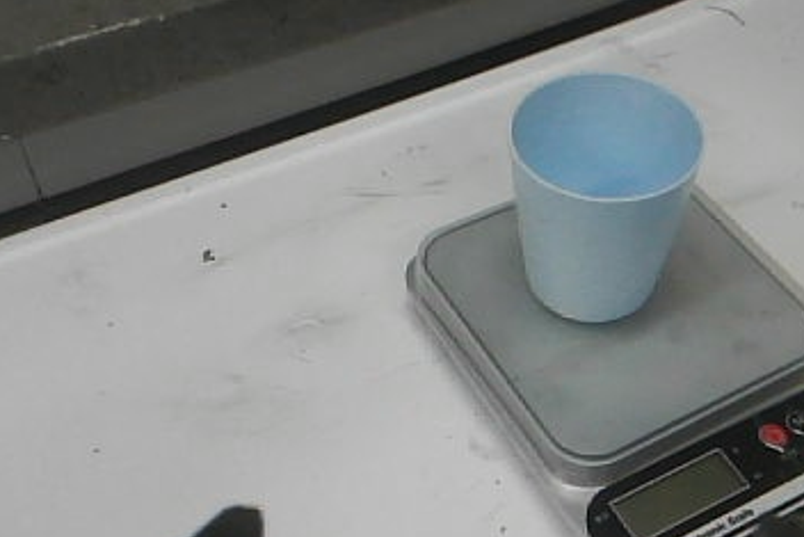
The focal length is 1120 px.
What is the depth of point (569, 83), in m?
0.443
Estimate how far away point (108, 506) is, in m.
0.451
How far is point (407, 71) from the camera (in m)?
0.623
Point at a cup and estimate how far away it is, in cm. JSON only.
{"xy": [601, 227], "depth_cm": 41.4}
